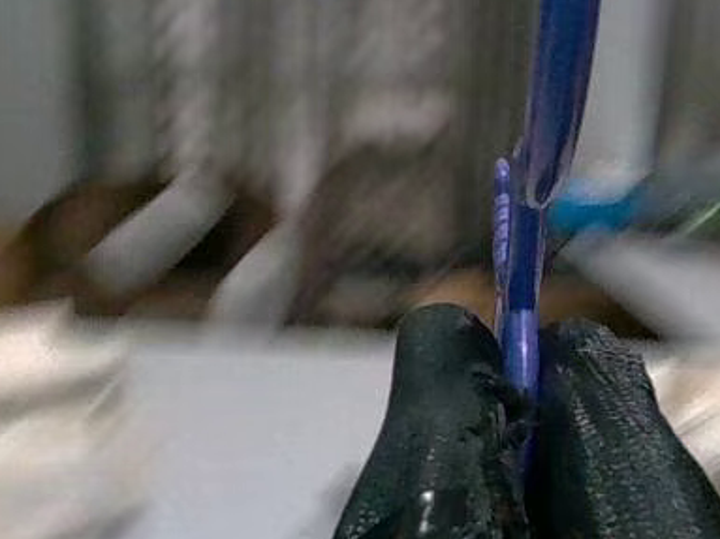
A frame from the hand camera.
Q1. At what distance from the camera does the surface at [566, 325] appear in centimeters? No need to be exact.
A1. 9 cm

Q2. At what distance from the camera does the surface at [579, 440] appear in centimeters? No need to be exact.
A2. 7 cm

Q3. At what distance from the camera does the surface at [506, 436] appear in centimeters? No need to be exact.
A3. 7 cm

